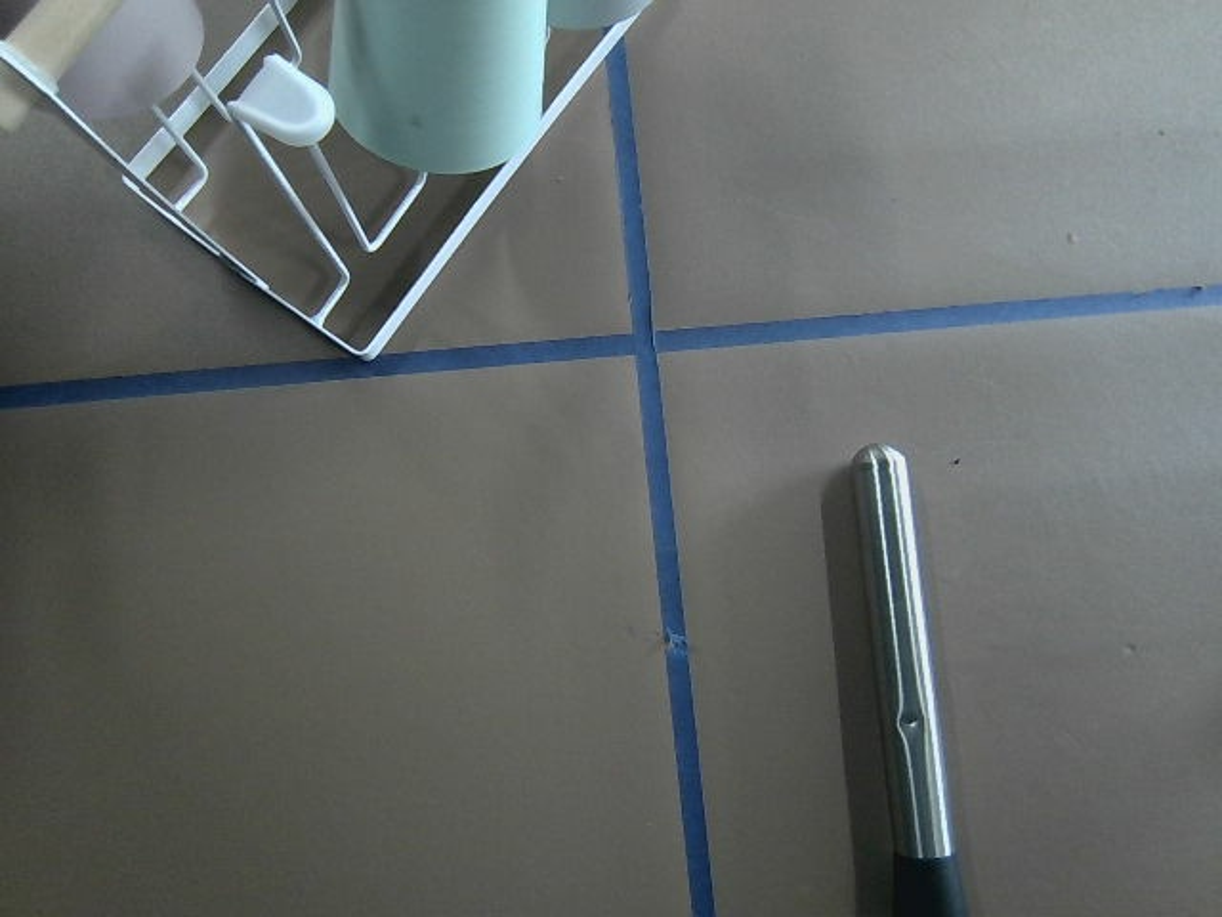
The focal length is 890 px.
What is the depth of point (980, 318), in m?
0.412
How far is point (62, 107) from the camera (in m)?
0.232
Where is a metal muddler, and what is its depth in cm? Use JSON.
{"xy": [927, 868], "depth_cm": 36.5}
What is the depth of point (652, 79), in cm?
41.3
